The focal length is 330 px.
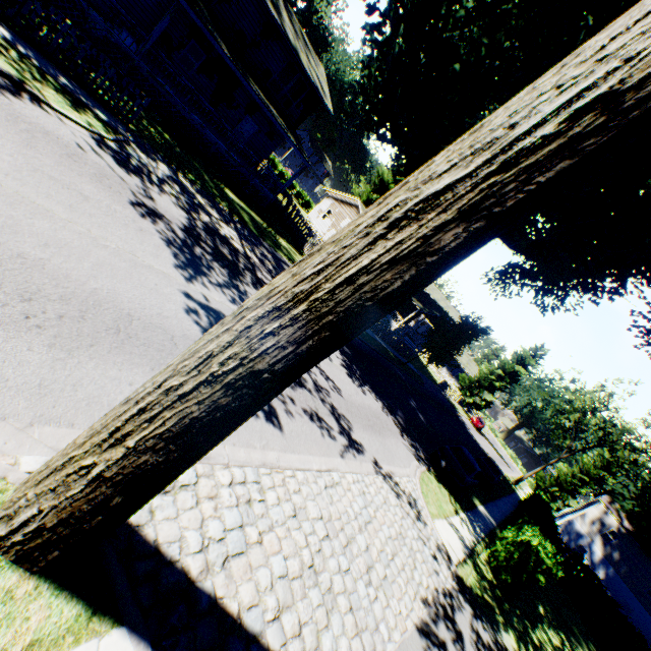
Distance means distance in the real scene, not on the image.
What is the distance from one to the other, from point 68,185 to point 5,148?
3.35 feet

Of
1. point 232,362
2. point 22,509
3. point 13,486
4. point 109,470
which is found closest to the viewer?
point 232,362

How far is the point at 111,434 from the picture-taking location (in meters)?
2.47

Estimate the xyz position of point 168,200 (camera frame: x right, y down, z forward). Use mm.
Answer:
(-5066, -4017, 10492)

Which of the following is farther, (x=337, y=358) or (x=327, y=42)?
(x=327, y=42)

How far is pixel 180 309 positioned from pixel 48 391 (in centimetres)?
348

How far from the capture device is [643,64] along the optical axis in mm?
1671

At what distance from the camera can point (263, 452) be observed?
6375 mm

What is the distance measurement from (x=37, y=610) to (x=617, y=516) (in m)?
48.9

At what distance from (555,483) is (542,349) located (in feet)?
72.3

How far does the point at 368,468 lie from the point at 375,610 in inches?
153

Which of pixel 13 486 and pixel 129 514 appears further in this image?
pixel 13 486

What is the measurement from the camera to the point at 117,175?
8.80 metres

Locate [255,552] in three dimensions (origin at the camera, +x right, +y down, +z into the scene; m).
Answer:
(-1.02, 3.31, 4.75)

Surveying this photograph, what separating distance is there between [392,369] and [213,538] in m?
20.9

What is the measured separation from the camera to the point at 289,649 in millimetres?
4258

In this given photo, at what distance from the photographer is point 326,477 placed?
7562 mm

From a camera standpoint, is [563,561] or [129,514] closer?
[129,514]

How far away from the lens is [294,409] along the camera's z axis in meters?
8.46

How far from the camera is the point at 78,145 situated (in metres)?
8.15

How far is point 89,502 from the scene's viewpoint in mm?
2539

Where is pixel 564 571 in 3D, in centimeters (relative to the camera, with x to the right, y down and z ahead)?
(1942, 2000, 2650)

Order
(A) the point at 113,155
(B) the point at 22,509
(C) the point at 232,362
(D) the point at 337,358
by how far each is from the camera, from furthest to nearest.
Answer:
(D) the point at 337,358 > (A) the point at 113,155 > (B) the point at 22,509 > (C) the point at 232,362
